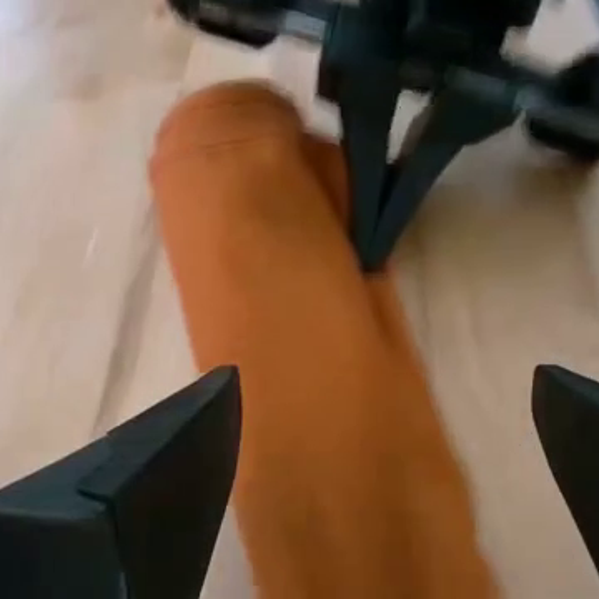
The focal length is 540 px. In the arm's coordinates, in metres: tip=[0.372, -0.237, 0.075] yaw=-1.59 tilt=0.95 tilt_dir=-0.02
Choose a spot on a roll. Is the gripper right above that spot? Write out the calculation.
Roll: at (283, 285)
Going straight down, the gripper lands at: (371, 489)
Gap right in the picture ≈ -0.029 m
Gap up in the picture ≈ 0.067 m
Picture right, in the arm's axes = (cos(yaw), sin(yaw)) = (cos(-1.59), sin(-1.59)) = (-0.019, -1.000)
Picture up, in the arm's axes = (-sin(yaw), cos(yaw)) = (1.000, -0.019)
Move = gap right × picture right + gap up × picture up = -0.029 × (-0.019, -1.000) + 0.067 × (1.000, -0.019) = (0.068, 0.028) m
Goal = tip + move = (0.372, -0.237) + (0.068, 0.028) = (0.440, -0.209) m
Distance to move = √(0.068² + 0.028²) = 0.074 m
Lined up (within 0.02 m)? 0.074 ≥ 0.02, so no
